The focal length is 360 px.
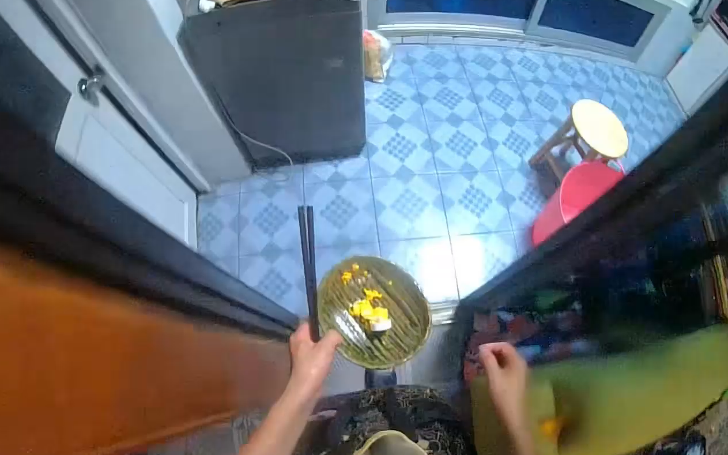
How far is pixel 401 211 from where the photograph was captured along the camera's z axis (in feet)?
5.010

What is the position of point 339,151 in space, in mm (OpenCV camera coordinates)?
(-109, -347, 1597)

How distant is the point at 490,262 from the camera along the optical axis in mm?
1463

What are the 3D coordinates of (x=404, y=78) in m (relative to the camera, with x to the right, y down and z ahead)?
(0.211, -0.786, 1.744)

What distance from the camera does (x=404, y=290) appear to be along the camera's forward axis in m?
0.522

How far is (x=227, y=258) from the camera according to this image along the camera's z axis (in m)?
1.431

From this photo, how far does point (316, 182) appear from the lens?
157.4cm

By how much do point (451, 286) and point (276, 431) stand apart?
1133 millimetres

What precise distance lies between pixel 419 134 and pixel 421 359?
1.005m

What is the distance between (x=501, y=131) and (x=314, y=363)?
1.570 metres

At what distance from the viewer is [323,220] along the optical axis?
5.045ft

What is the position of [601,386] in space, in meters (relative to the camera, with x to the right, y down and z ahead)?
(1.133, 0.711, 1.272)

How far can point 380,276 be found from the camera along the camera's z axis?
531 millimetres

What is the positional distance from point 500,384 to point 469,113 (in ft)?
5.009

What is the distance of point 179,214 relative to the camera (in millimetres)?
1416

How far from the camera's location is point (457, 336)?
130.6 cm
